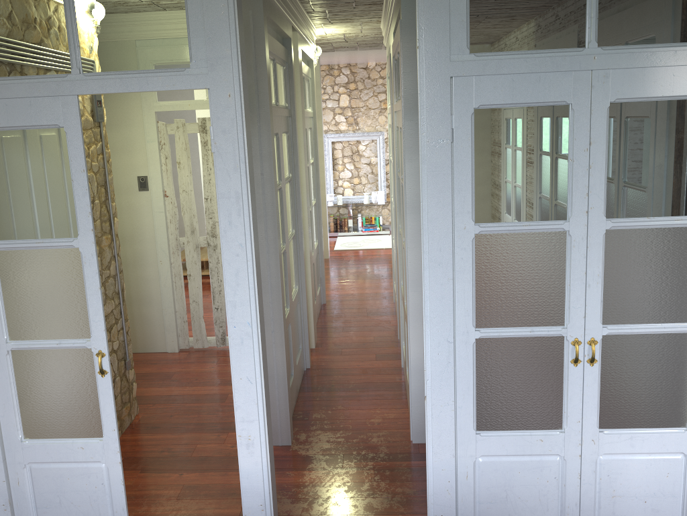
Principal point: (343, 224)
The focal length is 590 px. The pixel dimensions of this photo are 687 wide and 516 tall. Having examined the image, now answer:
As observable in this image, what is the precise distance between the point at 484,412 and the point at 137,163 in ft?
12.7

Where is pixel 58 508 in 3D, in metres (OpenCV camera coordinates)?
(-1.27, 1.26, 2.64)

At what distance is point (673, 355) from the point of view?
239 centimetres

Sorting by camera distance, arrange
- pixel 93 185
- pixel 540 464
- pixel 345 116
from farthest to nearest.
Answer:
1. pixel 345 116
2. pixel 93 185
3. pixel 540 464

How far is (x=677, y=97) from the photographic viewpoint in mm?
2209

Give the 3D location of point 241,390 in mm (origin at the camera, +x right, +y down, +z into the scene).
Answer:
(-423, 690, 2473)

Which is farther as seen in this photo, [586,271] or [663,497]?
[663,497]

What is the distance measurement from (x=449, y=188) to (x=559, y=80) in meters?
0.57

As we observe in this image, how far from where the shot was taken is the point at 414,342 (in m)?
3.66

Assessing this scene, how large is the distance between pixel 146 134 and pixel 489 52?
145 inches

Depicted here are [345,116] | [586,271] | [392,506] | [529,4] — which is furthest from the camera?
[345,116]

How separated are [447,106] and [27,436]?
226cm

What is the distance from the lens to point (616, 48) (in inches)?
86.1

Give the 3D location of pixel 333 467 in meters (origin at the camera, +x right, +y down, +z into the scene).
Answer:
(-0.06, 1.45, 3.56)

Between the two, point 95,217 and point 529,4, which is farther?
point 95,217

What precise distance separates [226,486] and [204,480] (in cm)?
16

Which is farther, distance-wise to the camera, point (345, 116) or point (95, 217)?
point (345, 116)

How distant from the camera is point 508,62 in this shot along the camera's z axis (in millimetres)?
2194

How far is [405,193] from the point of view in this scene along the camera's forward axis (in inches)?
139

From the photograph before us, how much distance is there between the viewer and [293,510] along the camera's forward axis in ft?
10.4

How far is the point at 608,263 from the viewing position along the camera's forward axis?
7.66ft

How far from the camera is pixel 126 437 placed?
13.1 ft

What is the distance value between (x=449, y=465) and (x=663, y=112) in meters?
1.64
